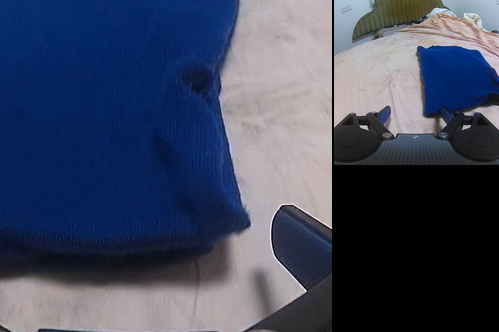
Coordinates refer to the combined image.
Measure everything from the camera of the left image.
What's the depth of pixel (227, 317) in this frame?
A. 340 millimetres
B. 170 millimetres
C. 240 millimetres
B
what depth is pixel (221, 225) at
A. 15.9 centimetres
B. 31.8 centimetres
A
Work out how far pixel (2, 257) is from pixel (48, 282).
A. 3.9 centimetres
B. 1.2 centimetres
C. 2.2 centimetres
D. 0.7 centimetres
C
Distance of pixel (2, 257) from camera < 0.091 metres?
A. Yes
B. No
B
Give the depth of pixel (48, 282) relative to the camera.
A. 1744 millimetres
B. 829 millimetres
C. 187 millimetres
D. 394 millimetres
C
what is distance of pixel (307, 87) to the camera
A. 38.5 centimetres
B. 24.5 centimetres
B
